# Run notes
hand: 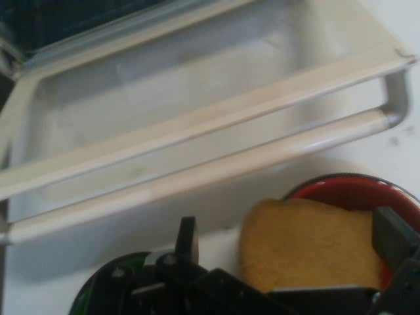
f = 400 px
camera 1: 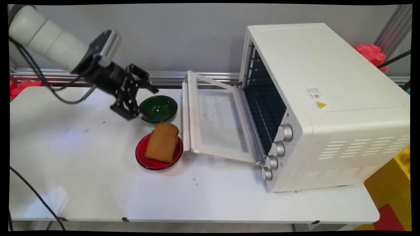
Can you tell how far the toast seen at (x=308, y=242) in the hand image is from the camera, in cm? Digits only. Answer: 32.8
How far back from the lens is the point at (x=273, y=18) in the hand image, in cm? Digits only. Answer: 49.8
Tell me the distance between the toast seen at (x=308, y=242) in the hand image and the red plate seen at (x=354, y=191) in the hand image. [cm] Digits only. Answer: 6.7
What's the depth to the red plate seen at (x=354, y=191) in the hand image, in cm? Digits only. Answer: 35.5
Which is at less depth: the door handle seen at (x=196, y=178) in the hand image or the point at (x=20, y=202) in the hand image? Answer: door handle seen at (x=196, y=178) in the hand image
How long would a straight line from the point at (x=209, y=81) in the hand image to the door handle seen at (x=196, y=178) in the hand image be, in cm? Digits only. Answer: 19.7
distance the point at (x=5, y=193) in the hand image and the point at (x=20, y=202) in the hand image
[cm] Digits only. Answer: 18.7
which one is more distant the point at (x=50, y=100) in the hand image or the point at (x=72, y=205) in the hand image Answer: point at (x=50, y=100) in the hand image
